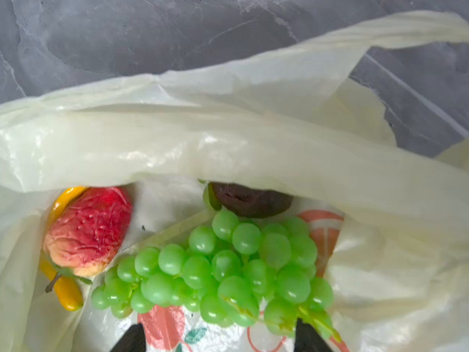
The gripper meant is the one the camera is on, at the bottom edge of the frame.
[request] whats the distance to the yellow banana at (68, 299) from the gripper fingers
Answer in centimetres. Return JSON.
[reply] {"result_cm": 16.7}
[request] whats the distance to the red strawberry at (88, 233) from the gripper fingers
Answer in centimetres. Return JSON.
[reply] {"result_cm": 13.0}
